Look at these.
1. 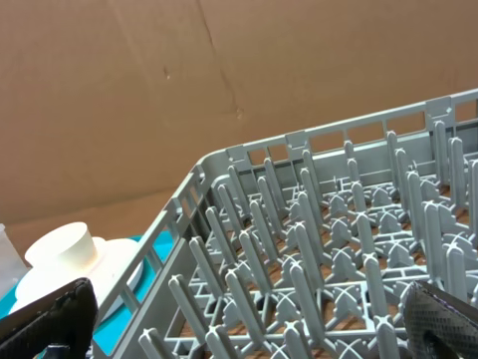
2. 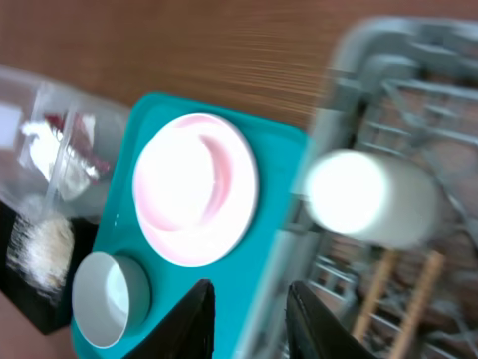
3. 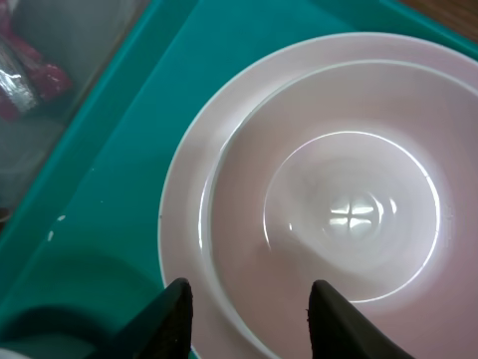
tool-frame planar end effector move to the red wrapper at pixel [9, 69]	left 0.13 m, up 0.05 m
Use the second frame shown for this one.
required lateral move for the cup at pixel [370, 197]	right
